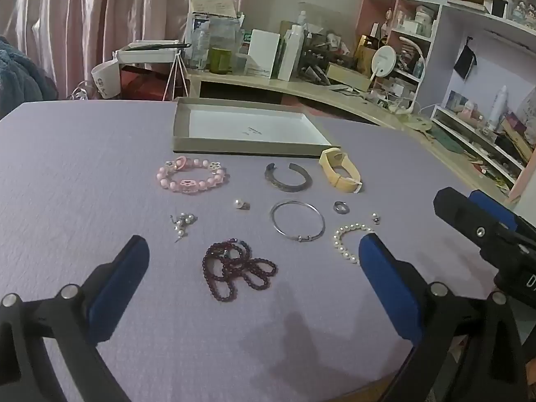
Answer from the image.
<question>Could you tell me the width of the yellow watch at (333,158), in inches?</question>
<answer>Best guess: 3.4 inches.</answer>
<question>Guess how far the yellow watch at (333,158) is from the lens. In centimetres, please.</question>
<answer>Its depth is about 41.6 centimetres.</answer>
